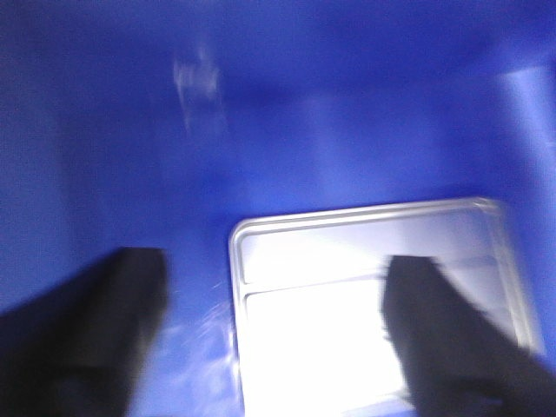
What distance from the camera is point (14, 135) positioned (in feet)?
0.987

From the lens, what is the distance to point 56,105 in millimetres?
317

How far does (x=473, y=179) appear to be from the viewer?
33.6 cm

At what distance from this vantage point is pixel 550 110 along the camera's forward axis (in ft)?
1.294

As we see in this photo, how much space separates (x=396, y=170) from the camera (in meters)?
0.338

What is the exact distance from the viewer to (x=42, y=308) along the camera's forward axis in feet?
0.251

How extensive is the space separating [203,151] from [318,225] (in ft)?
0.329

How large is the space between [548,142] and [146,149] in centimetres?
35.4

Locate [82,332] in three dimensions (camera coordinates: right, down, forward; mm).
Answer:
(-33, 26, 77)

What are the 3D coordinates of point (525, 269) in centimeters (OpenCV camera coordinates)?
(19.2, 6.0, 32.2)

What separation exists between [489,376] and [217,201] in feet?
0.807

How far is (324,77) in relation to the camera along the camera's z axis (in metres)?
0.300

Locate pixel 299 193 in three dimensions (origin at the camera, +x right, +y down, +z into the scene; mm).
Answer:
(24, 3, 325)

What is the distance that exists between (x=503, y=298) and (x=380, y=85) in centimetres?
18.6

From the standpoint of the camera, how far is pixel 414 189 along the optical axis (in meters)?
0.334

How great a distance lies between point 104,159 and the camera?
1.075 feet

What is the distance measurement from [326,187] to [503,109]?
0.557ft

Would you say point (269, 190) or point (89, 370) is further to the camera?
point (269, 190)

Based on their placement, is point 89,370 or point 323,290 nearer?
point 89,370

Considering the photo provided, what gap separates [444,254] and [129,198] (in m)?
0.239

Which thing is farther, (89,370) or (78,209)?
(78,209)
